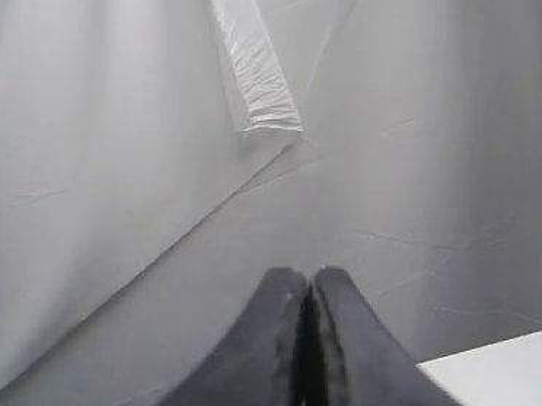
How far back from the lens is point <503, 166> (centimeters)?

110.5

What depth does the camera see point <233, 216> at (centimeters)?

116.0

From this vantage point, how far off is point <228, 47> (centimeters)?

108.0

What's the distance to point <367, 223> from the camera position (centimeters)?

114.6

